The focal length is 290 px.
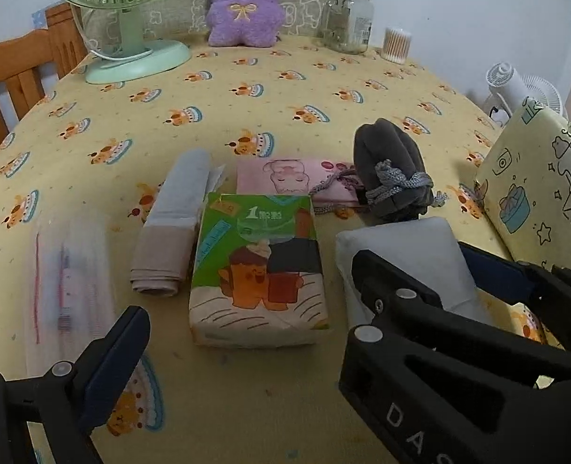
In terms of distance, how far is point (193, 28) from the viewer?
0.46 meters

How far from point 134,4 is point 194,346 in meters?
0.37

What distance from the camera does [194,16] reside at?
0.44m

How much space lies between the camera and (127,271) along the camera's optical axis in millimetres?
132

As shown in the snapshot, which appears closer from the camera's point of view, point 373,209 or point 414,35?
point 373,209

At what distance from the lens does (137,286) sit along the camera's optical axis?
0.388 ft

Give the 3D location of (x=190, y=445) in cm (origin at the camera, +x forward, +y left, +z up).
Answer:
(8.5, 3.4, -8.3)

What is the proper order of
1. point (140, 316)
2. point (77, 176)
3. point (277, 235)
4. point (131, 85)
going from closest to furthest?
point (140, 316), point (277, 235), point (77, 176), point (131, 85)

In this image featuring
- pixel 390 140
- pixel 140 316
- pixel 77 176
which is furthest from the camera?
pixel 77 176

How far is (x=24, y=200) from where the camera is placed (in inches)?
5.99

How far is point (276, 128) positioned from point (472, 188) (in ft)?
0.59

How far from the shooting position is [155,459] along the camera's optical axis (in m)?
0.08

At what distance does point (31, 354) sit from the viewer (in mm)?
91

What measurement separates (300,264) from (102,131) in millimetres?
227

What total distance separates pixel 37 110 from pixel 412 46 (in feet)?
2.54

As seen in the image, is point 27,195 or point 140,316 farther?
point 27,195

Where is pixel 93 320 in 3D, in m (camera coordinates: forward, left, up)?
(0.110, 0.089, -0.042)

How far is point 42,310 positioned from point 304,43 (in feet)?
1.92

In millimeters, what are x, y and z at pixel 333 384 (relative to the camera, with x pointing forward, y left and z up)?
(110, -22, -64)

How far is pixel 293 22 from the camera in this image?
0.49 meters

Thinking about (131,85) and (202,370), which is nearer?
(202,370)

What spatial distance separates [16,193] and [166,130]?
0.472 feet

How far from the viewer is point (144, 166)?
18.7 cm
